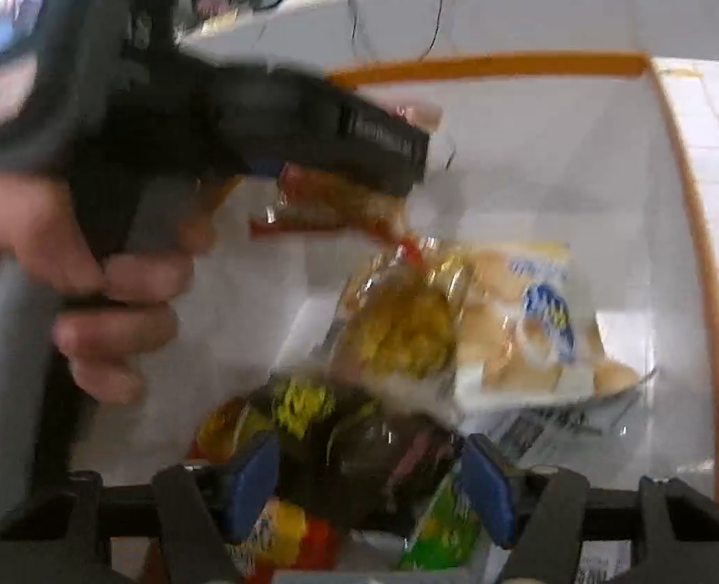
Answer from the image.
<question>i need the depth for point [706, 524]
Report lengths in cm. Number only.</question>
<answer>6.6</answer>
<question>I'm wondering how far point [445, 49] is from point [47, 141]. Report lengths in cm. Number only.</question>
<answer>157.6</answer>
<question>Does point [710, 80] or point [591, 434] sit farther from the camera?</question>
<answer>point [710, 80]</answer>
